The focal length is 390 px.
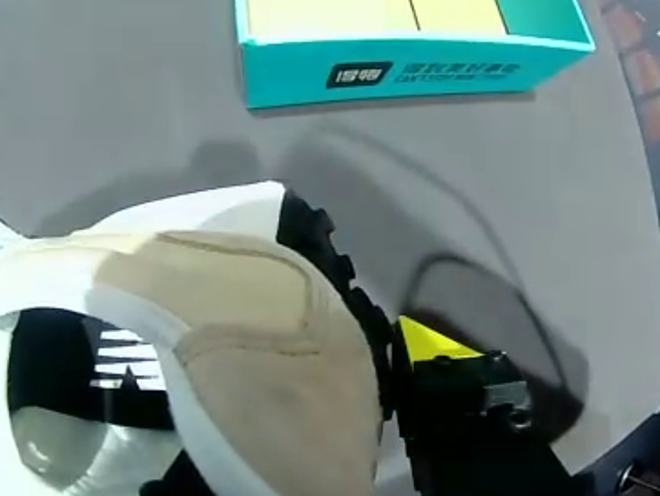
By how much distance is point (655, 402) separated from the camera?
49.4 cm

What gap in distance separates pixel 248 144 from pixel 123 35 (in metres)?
0.213

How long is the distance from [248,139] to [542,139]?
37.5 cm

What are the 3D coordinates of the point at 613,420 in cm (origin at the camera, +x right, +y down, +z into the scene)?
(45.3, 31.6, 47.2)

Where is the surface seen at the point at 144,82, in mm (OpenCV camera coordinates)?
(-209, -172, 365)

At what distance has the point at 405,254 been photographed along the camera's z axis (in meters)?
0.413

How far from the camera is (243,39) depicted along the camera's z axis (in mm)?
245

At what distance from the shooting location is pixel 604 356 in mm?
465

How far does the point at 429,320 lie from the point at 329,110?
10.08 inches

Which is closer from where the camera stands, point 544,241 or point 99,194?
point 99,194

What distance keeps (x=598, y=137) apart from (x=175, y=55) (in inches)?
23.44

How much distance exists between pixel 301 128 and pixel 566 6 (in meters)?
0.340

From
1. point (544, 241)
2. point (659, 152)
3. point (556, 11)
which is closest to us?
point (556, 11)

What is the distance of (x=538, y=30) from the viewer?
1.223 feet

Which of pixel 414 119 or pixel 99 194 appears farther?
pixel 414 119

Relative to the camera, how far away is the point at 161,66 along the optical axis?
367mm

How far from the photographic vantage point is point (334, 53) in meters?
0.281

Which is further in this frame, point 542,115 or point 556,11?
point 542,115

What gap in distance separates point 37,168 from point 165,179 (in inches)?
6.64

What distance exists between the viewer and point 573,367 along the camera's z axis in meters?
0.454

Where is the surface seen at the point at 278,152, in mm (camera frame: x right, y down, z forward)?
(-55, -98, 391)

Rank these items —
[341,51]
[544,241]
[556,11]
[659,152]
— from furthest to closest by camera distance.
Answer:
1. [659,152]
2. [544,241]
3. [556,11]
4. [341,51]

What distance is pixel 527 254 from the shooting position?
440 mm
